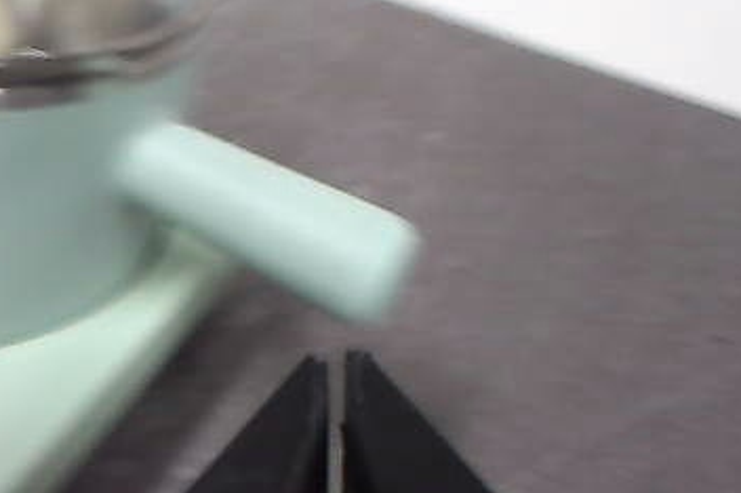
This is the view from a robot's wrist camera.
What would a ruler say the pot handle is, lengthwise?
A. 2 centimetres
B. 8 centimetres
C. 4 centimetres
=> B
Can you estimate how wide the pot handle actually is? Use centimeters. No need to be exact.
=> 3 centimetres
Where along the depth axis is the pot handle, counting from the camera?
A. 13 centimetres
B. 80 centimetres
C. 44 centimetres
D. 24 centimetres
=> D
